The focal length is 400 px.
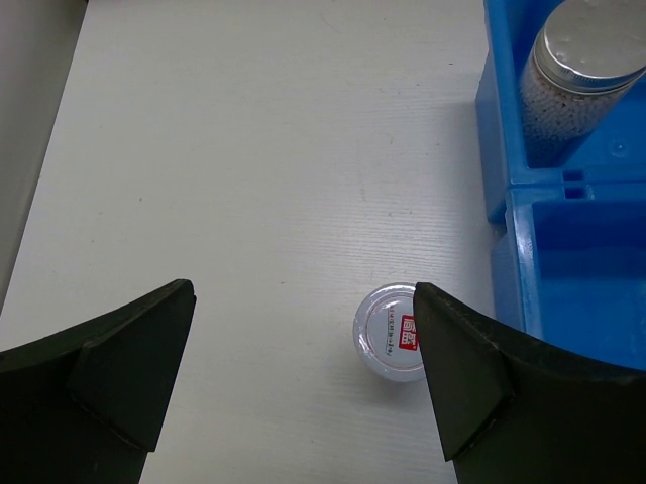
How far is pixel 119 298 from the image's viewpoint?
392 millimetres

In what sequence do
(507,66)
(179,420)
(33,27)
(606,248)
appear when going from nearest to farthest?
(507,66) → (606,248) → (179,420) → (33,27)

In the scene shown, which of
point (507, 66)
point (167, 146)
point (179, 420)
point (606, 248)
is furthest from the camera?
point (167, 146)

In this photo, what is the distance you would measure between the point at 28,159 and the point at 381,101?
16.91 inches

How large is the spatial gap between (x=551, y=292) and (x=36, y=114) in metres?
0.60

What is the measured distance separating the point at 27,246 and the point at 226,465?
319 millimetres

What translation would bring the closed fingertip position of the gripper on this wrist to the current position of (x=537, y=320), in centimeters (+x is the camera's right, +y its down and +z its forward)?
(12.7, 2.4, 6.6)

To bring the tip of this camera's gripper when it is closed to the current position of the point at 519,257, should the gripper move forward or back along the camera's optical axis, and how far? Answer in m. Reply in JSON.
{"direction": "forward", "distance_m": 0.076}

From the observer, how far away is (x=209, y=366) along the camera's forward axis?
35.7 cm

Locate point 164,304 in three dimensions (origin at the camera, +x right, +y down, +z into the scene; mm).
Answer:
(-47, 18, 123)

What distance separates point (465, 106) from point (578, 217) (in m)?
0.17

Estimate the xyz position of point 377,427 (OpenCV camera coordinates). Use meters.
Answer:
(0.050, 0.146, 0.319)

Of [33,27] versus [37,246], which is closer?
[37,246]

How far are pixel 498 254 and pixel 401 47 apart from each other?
0.780 ft

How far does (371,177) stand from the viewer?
0.37 meters

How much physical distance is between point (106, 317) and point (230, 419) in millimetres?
272

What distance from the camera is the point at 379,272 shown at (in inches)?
13.79

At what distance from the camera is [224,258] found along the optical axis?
381 millimetres

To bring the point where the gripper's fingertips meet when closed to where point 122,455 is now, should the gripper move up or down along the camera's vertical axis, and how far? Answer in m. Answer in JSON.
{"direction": "down", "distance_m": 0.036}

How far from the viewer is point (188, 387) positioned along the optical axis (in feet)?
1.17

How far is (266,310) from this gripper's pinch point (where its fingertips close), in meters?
0.22

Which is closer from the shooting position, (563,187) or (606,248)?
(563,187)

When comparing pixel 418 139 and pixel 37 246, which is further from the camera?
pixel 37 246

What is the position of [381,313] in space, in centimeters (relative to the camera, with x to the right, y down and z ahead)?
(4.1, 4.2, 24.6)

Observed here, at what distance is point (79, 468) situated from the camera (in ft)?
0.27

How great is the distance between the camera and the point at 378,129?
0.39 metres

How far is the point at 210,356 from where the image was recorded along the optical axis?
0.36 meters
